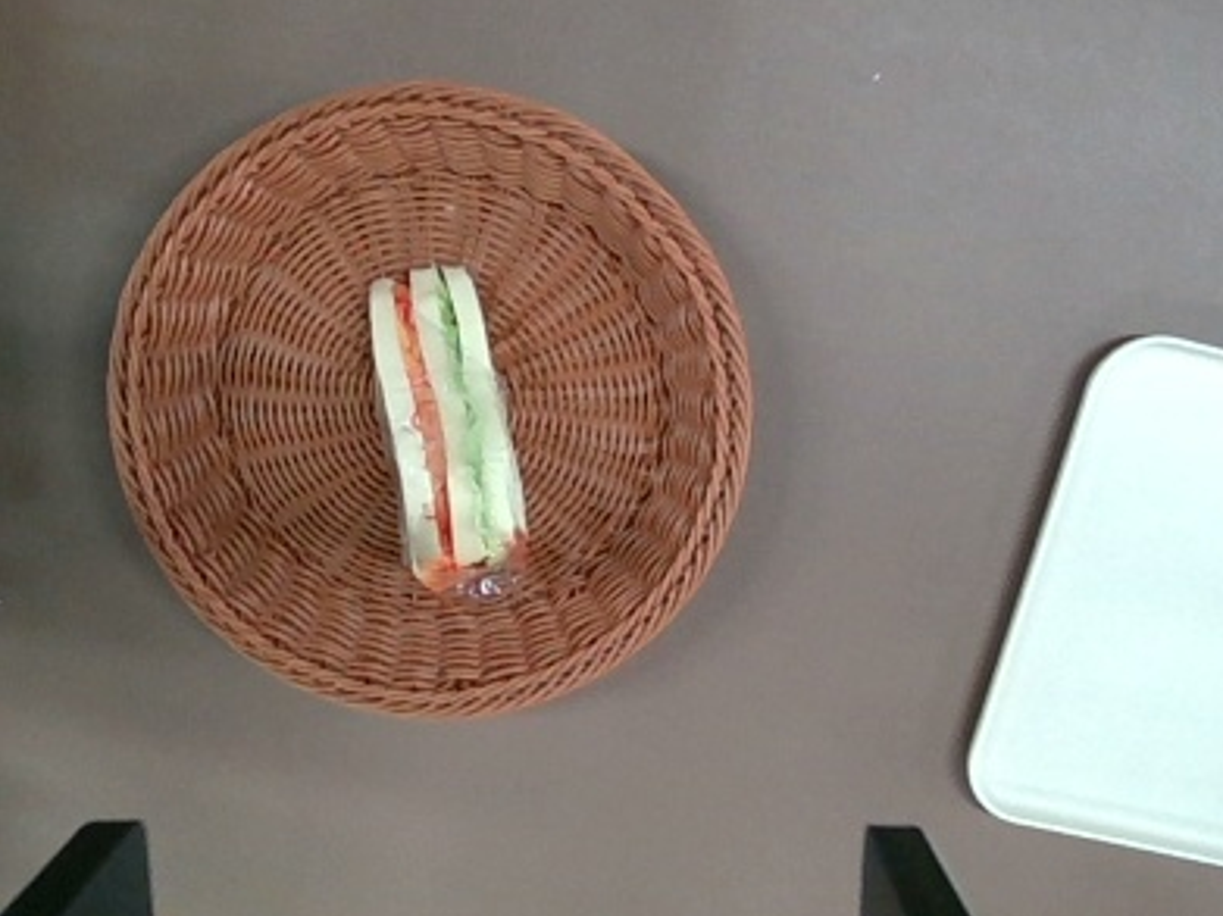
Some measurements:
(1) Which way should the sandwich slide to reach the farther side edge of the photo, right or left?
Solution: right
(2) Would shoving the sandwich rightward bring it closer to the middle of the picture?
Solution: yes
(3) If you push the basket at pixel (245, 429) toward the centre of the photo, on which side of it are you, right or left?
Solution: left
